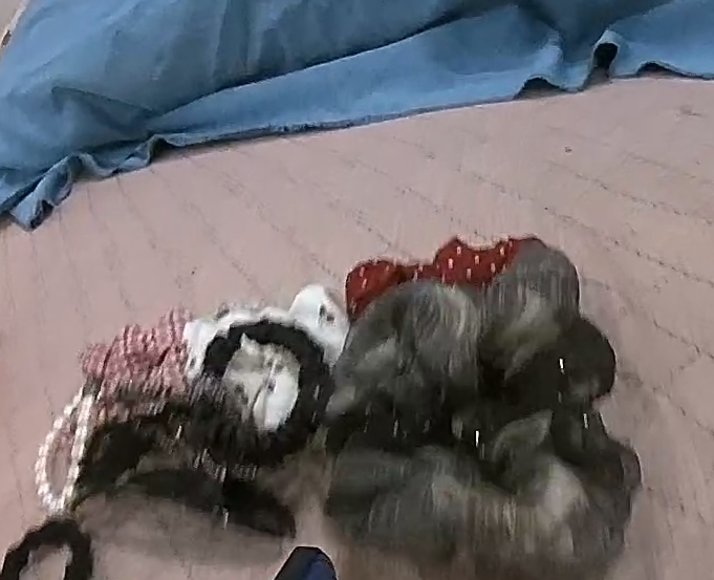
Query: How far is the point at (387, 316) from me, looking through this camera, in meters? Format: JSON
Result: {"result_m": 0.194}
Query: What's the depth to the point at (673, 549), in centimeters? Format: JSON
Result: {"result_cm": 15.6}
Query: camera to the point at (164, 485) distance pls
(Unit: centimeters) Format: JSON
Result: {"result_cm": 21.5}
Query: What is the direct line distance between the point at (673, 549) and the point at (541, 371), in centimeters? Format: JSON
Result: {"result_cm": 6.5}
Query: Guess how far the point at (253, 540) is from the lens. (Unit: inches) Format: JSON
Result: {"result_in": 8.5}
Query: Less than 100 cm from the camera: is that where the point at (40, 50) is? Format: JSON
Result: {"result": true}
